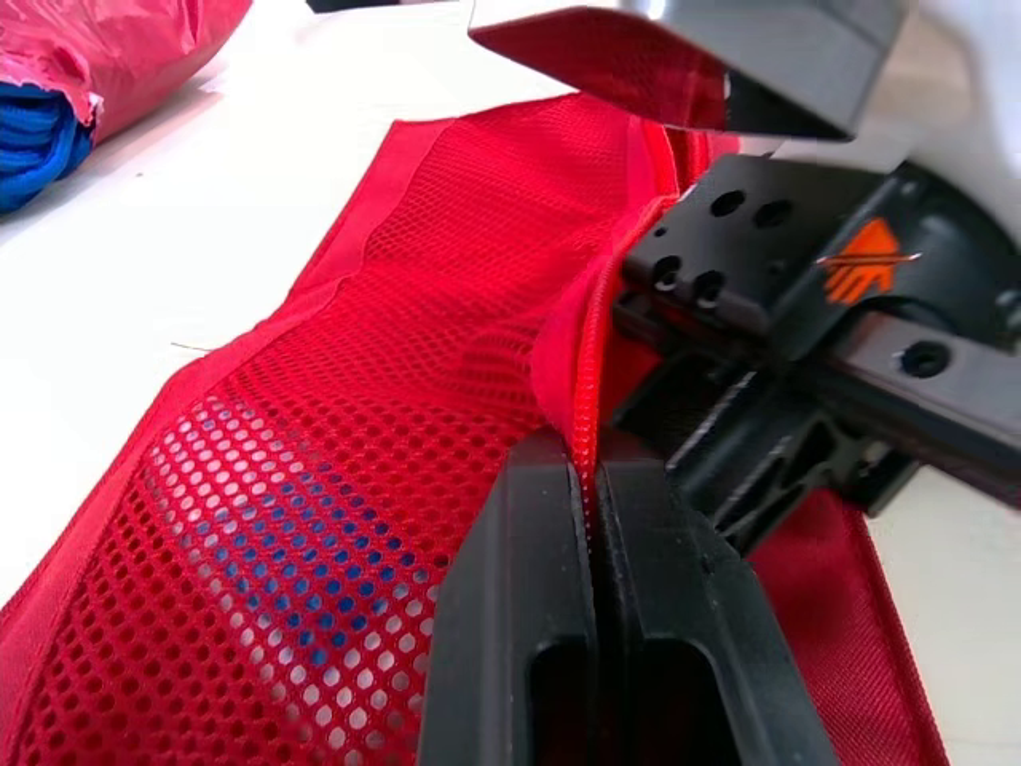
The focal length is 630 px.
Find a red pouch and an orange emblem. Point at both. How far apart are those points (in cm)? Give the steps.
Red pouch: pixel (228, 610), depth: about 10.8 cm
Orange emblem: pixel (867, 264), depth: about 8.4 cm
Gap across the image: about 11.2 cm
Depth gap = 10.8 - 8.4 = 2.4 cm
Straight-line distance = sqrt(gap across the image^2 + depth gap^2) = sqrt(11.2^2 + 2.4^2) = 11.5 cm
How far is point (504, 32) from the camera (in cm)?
7.7
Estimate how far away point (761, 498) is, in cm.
9.7
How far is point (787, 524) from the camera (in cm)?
12.9
